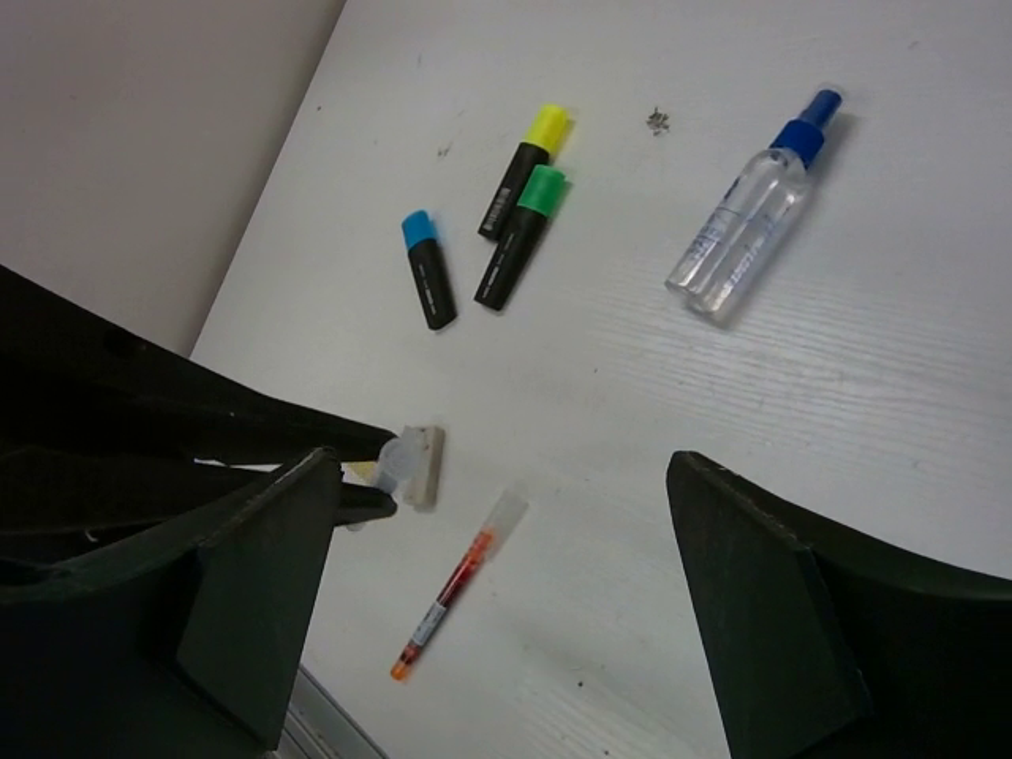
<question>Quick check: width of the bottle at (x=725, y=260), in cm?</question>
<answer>I'd put it at 3.7 cm.</answer>
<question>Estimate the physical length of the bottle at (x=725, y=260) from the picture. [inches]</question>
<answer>Maybe 5.2 in.</answer>
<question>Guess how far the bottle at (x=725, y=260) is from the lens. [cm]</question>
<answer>Close to 32.0 cm.</answer>
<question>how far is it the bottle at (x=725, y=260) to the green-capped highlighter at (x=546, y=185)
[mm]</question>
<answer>Around 151 mm.</answer>
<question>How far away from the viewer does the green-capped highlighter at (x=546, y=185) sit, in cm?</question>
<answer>Around 42.4 cm.</answer>
